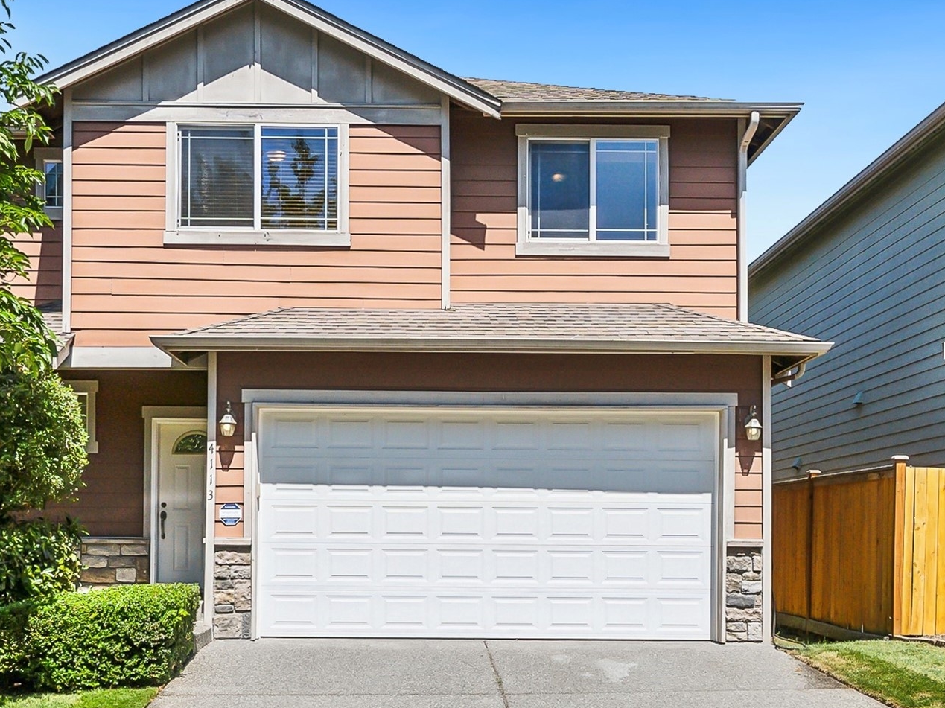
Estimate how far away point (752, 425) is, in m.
9.797
